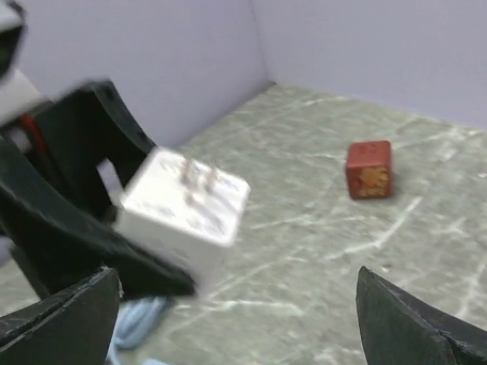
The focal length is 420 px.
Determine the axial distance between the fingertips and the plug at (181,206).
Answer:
approximately 6.8 cm
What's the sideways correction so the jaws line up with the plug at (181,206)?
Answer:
left 3.1 cm
